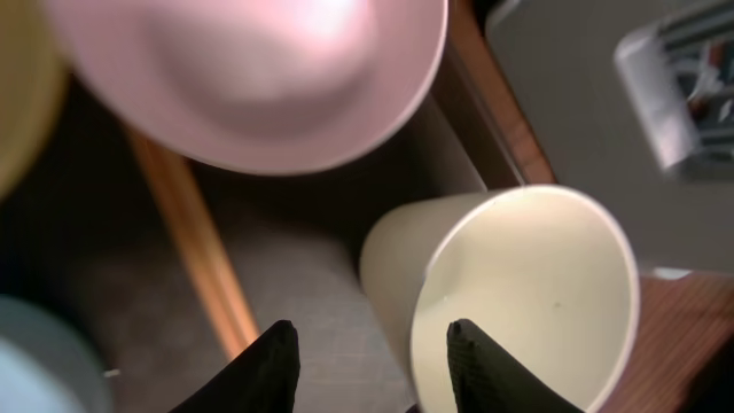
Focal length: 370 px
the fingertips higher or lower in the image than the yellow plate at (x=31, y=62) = lower
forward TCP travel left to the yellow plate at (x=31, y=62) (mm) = 67
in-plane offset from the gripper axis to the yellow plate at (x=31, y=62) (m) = 0.118 left; 0.061 up
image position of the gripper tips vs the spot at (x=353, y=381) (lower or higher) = higher
